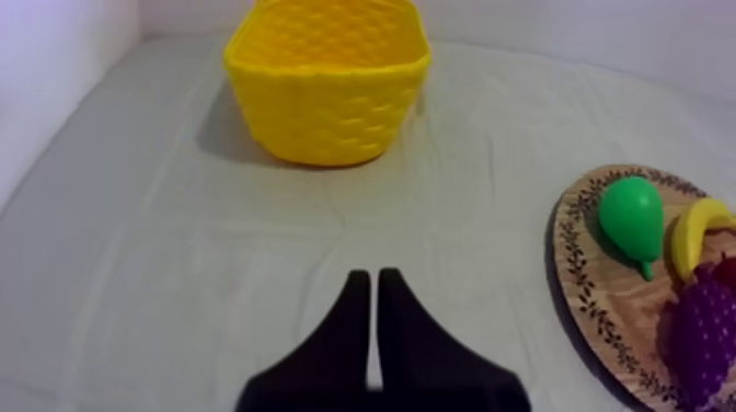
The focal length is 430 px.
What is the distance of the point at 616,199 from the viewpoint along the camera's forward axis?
1.168 ft

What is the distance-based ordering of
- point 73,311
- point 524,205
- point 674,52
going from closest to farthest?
point 73,311 < point 524,205 < point 674,52

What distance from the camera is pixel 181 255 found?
1.171 ft

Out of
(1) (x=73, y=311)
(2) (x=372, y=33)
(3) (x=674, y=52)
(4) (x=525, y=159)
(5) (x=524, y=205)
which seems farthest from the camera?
(3) (x=674, y=52)

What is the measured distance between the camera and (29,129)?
0.422m

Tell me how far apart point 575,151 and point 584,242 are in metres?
0.161

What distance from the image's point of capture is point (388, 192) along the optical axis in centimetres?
42.1

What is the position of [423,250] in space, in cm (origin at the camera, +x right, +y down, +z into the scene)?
(4.9, 3.6, 37.1)

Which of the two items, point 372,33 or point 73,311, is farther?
point 372,33

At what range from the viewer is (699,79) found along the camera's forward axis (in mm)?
661

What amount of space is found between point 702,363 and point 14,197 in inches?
29.16

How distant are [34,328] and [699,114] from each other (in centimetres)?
101.6

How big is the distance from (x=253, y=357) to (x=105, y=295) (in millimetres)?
155

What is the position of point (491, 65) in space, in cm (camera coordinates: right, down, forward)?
(19.8, -23.1, 63.1)

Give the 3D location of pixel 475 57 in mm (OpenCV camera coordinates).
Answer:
(177, -247, 643)

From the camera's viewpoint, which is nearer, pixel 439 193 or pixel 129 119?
pixel 439 193

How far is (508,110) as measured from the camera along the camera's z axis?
539mm

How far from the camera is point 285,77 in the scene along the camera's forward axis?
338 millimetres

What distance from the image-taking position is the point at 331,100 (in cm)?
35.7

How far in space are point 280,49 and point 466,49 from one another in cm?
31.6

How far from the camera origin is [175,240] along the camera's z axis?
369 mm

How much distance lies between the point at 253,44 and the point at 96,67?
32.9 centimetres

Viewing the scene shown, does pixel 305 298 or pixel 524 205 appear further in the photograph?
pixel 524 205
